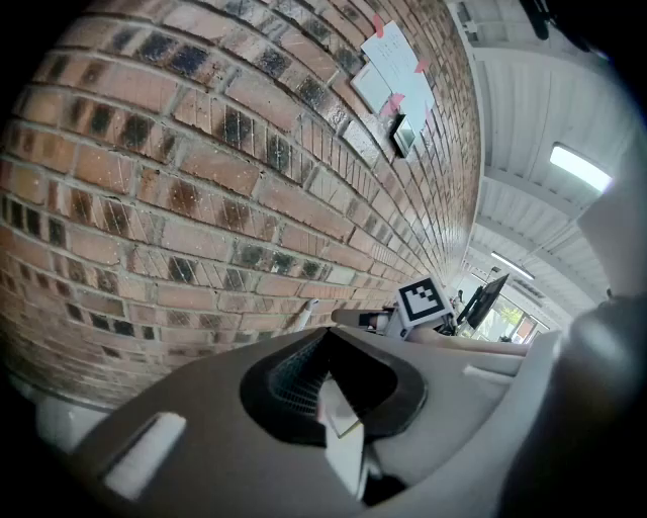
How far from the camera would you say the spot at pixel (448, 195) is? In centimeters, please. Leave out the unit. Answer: 72.6
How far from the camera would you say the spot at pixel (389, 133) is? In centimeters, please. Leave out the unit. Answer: 29.8
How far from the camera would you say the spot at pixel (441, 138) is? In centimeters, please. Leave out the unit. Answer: 43.4
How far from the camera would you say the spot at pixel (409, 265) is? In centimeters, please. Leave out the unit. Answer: 80.4
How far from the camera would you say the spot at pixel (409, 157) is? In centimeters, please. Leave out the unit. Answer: 38.1
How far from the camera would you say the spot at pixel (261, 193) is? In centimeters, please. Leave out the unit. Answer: 22.8
